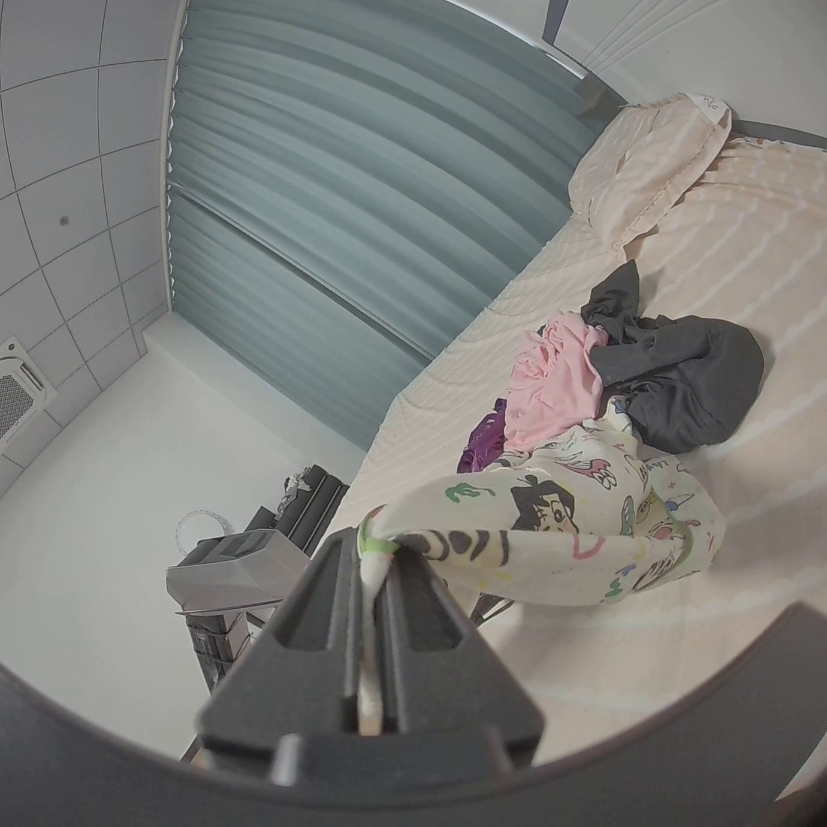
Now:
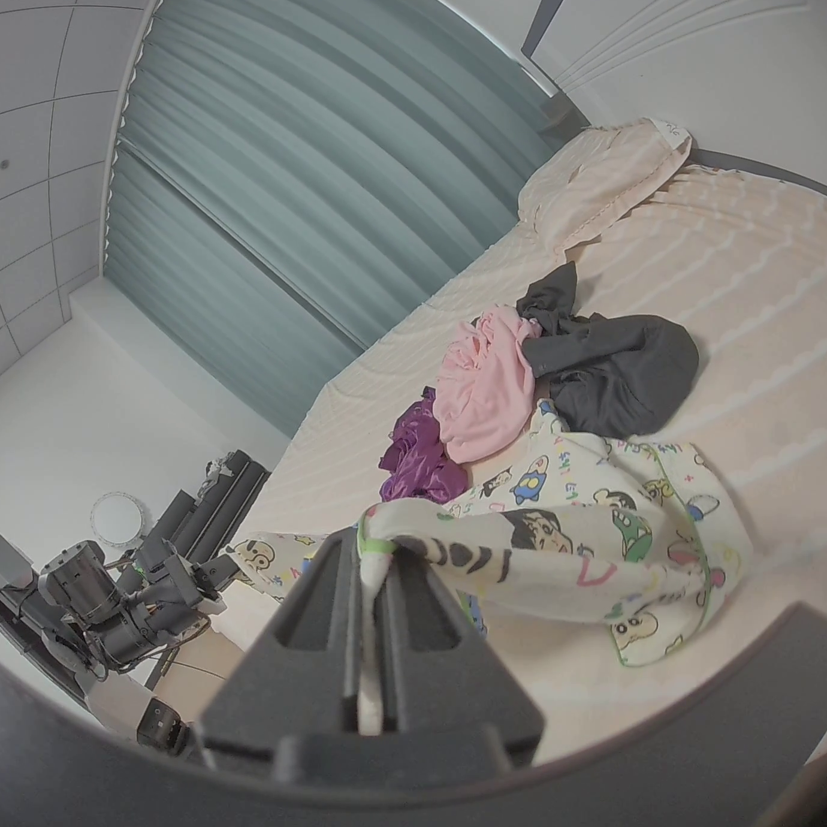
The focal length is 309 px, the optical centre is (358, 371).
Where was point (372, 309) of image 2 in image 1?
[435, 319]
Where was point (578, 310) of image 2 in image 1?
[643, 310]
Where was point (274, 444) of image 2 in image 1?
[351, 459]
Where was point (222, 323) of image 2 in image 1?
[289, 345]
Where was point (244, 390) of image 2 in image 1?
[316, 407]
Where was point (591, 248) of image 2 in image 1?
[650, 241]
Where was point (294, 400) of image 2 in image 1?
[366, 413]
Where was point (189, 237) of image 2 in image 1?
[249, 267]
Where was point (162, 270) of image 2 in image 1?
[227, 301]
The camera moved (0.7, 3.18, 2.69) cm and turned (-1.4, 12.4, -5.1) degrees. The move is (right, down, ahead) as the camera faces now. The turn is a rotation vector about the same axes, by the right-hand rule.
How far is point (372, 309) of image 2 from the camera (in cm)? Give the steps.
Same point in image 1: (435, 319)
Lens distortion: small
With the camera's turn undone = (435, 319) rotated by (1.4, -12.4, 5.1) degrees = (371, 317)
Shift in y = 317 − 309 = 8 px, too small to triangulate
Depth ≈ 190.0 cm
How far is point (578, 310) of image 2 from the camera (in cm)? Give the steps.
Same point in image 1: (643, 310)
Lens distortion: too large to triangulate
Depth ≈ 46.4 cm
